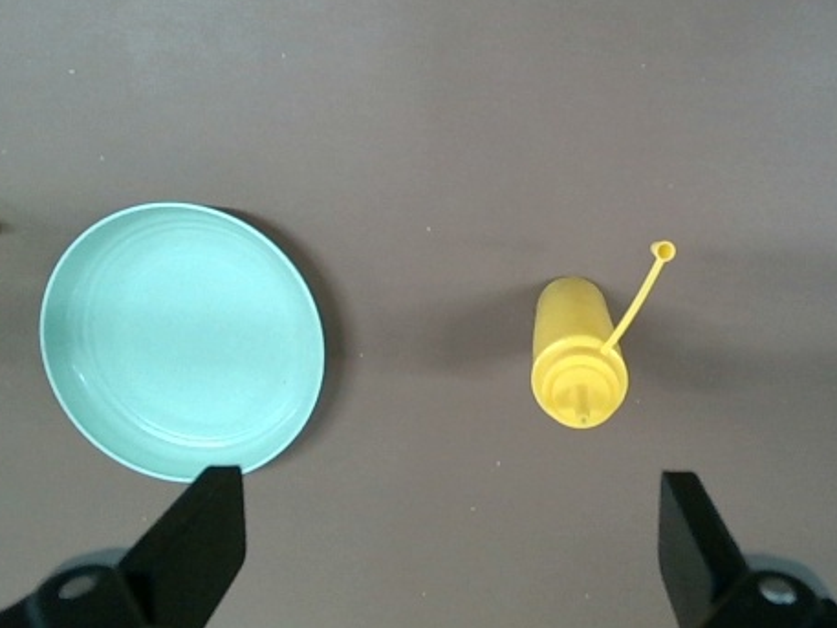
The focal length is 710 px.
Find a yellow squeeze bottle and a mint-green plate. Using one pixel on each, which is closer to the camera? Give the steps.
Yellow squeeze bottle: at (579, 370), depth ≈ 34.1 cm
Mint-green plate: at (184, 343), depth ≈ 50.2 cm
Comparison: 34.1 < 50.2
Closer: yellow squeeze bottle
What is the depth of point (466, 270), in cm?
48.8
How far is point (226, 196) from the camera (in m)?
0.489
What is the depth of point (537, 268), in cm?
48.5
